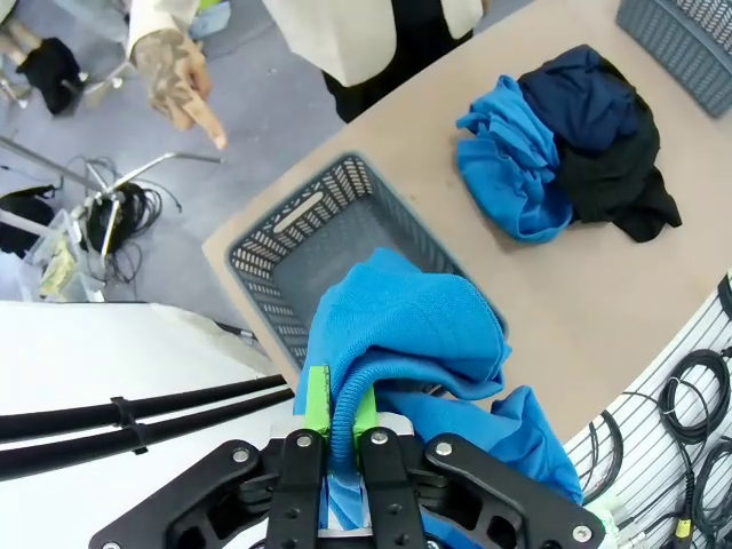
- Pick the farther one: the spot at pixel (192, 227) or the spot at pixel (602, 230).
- The spot at pixel (192, 227).
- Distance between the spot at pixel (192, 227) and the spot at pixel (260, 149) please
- 45 centimetres.
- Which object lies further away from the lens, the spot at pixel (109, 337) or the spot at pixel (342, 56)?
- The spot at pixel (109, 337).
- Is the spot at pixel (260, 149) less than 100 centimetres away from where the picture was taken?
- No.
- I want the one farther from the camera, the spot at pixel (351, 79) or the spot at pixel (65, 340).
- The spot at pixel (65, 340).
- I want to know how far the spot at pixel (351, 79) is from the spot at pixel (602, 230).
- 51 centimetres.
